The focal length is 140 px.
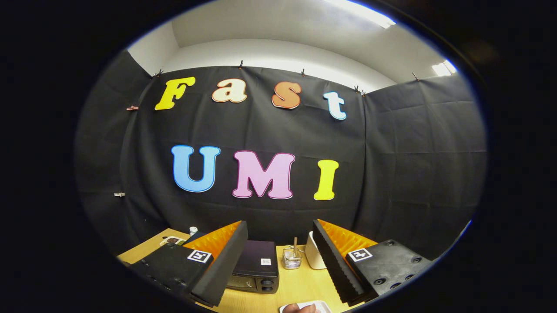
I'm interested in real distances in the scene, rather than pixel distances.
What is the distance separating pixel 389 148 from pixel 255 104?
3.348 feet

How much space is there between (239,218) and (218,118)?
74.4 cm

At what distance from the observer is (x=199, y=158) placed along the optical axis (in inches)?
30.44

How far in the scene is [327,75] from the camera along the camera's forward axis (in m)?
1.102

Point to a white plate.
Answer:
(323, 307)

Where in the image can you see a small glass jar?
(292, 258)

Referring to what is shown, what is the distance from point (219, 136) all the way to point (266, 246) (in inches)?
28.90

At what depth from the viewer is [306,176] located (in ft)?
2.945

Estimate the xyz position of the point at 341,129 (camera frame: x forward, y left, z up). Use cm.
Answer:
(99.5, -45.0, 28.8)

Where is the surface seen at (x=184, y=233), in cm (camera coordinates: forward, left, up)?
(70.6, 69.8, -57.9)

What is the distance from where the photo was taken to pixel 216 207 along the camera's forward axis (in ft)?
2.537

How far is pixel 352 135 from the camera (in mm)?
1013

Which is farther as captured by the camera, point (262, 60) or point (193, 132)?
point (262, 60)

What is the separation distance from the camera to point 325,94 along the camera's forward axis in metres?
0.989

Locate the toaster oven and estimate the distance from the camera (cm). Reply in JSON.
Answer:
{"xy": [256, 266], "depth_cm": 32.6}

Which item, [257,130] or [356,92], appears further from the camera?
[356,92]

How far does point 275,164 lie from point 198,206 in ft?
1.932

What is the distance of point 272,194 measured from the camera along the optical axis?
0.843 meters

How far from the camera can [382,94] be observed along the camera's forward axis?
0.898 m
